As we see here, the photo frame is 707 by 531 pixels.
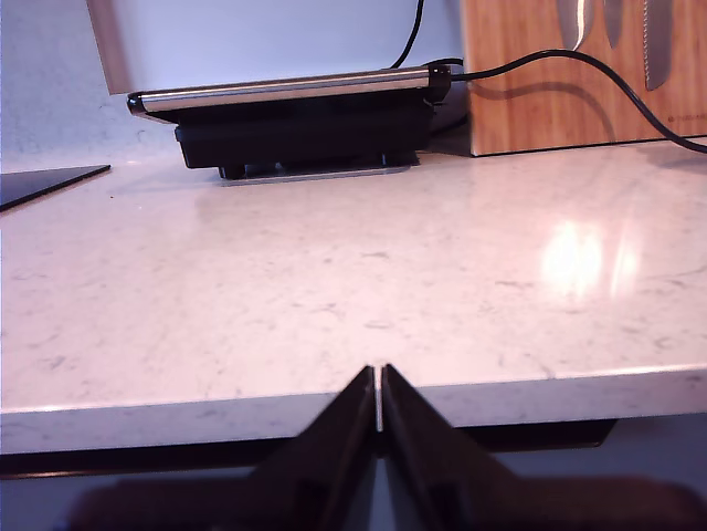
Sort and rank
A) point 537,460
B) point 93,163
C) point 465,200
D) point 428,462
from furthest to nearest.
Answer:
point 93,163
point 465,200
point 537,460
point 428,462

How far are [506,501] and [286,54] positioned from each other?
0.804m

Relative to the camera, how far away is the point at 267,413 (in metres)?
0.174

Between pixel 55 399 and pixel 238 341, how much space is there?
6.7 cm

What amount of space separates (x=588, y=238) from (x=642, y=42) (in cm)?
41.1

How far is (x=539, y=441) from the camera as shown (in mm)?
178

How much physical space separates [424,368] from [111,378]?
118 millimetres

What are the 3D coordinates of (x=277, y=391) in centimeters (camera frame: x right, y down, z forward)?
(-3.1, 4.0, 17.4)

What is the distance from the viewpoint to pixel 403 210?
0.386 meters

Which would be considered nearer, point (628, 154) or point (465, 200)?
point (465, 200)

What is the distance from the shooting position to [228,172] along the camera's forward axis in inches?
22.47

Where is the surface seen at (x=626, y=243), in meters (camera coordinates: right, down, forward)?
(0.145, -0.018, 0.280)

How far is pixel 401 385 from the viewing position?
0.383 ft

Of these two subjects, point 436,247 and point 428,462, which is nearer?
point 428,462

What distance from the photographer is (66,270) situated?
315 millimetres

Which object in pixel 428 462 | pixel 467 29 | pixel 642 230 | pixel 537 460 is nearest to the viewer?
pixel 428 462

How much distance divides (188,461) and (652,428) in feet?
0.542

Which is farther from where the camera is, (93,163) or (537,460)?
(93,163)

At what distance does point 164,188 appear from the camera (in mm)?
544

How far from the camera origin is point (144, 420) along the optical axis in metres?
0.175

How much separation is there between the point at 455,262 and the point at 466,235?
1.92 inches

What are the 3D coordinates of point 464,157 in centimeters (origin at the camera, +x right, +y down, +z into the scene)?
(11.2, -13.5, 57.1)

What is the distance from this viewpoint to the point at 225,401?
17.2cm
